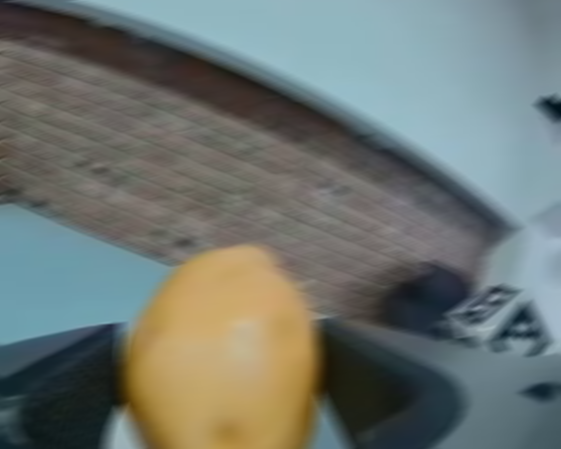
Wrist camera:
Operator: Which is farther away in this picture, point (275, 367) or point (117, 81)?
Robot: point (117, 81)
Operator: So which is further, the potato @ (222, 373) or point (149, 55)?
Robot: point (149, 55)
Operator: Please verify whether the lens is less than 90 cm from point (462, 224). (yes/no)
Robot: no
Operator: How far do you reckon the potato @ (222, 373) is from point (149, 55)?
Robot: about 95.1 cm
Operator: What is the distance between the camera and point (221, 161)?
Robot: about 82.2 cm
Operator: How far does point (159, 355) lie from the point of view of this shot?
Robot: about 6.2 cm
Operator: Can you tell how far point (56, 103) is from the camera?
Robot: about 60.6 cm
